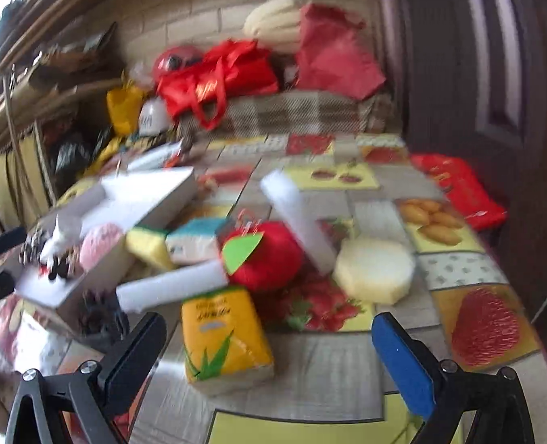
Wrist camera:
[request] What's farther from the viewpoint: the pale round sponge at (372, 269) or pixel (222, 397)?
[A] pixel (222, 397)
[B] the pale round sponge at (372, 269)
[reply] [B] the pale round sponge at (372, 269)
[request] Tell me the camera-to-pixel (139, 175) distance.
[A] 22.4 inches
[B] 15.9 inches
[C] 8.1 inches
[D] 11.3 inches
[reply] [B] 15.9 inches
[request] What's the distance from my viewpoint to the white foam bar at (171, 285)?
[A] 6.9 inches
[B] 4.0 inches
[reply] [A] 6.9 inches
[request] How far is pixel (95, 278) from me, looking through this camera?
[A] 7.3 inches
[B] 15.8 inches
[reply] [A] 7.3 inches
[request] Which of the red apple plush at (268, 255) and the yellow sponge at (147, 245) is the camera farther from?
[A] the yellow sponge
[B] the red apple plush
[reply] [A] the yellow sponge
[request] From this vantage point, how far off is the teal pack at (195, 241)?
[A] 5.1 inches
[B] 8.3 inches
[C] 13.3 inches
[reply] [B] 8.3 inches
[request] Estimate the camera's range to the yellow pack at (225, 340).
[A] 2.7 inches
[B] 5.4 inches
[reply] [B] 5.4 inches
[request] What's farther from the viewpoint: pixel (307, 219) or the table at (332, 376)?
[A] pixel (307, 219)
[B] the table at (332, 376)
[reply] [A] pixel (307, 219)
